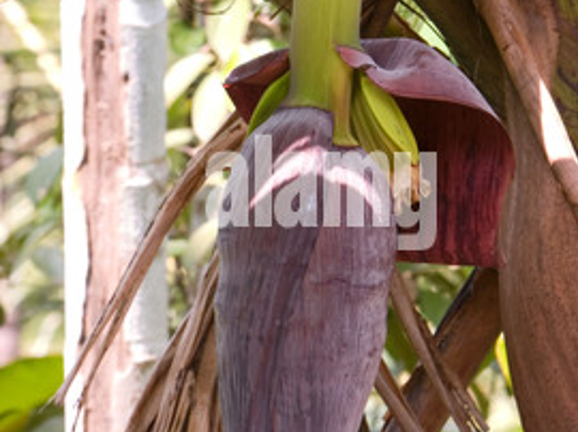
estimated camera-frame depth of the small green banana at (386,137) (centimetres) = 114.2
